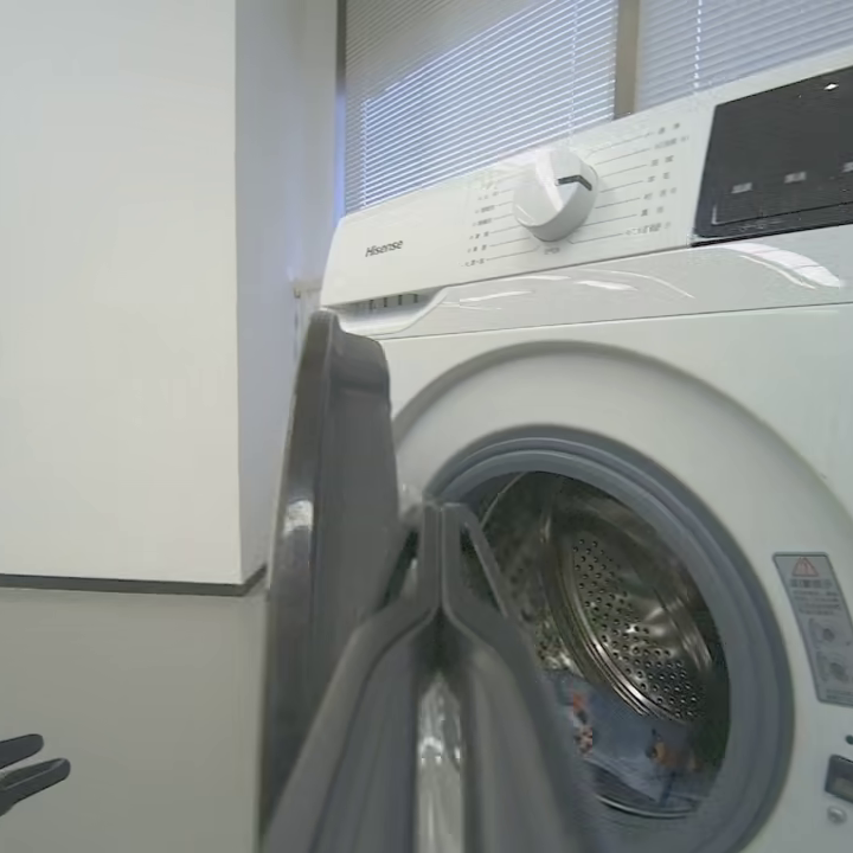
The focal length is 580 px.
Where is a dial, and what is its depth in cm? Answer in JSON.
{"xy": [556, 187], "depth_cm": 33.4}
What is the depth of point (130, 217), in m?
1.27
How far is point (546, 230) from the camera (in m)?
0.34
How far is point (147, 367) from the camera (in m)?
1.33
